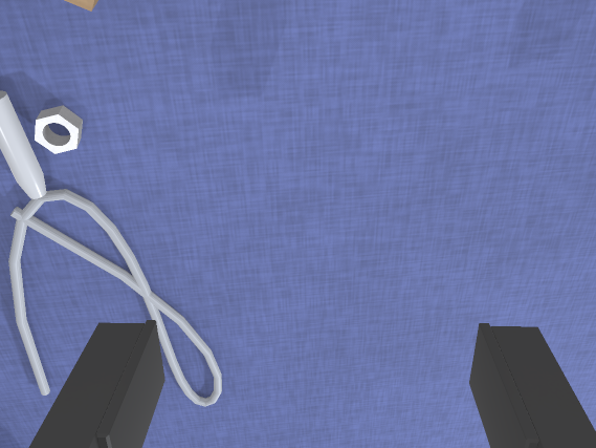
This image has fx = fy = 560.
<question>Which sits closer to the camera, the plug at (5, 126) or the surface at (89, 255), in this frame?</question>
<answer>The plug at (5, 126)</answer>
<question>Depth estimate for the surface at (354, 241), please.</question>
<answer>229 mm</answer>
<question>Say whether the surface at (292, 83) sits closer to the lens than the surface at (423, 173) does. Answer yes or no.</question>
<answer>Yes</answer>
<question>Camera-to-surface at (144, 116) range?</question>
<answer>186 mm</answer>
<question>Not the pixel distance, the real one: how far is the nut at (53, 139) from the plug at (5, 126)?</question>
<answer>15 mm</answer>
